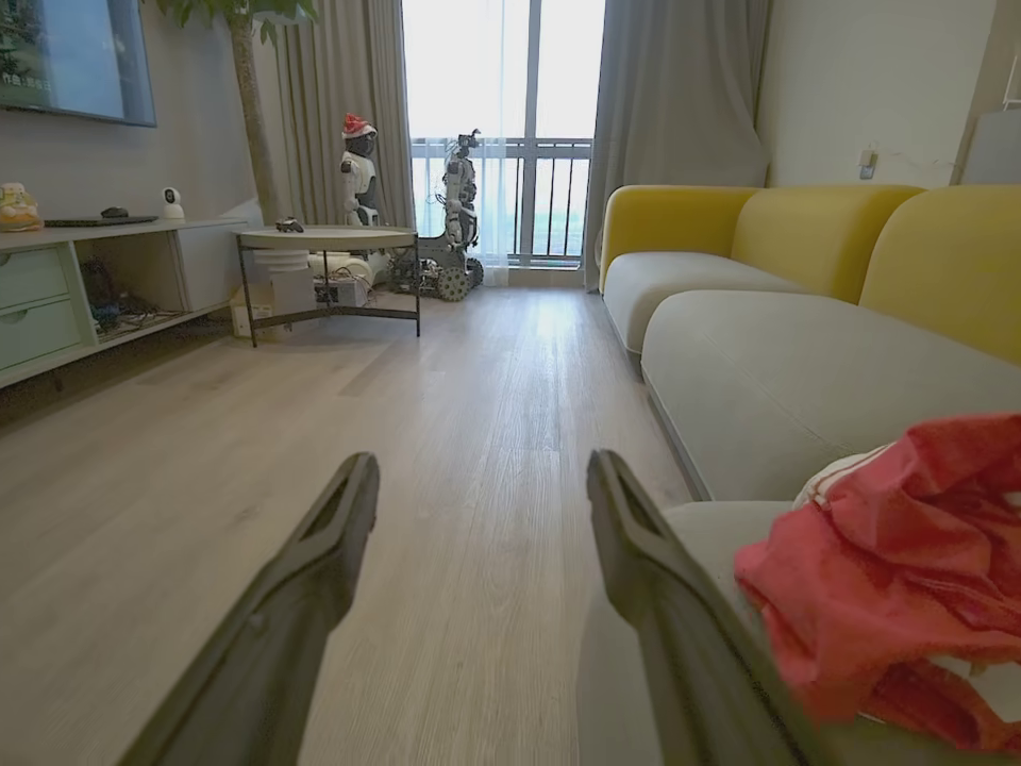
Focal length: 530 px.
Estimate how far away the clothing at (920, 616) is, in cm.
25.7
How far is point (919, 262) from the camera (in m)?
1.31
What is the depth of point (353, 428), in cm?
152.5
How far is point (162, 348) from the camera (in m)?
2.30
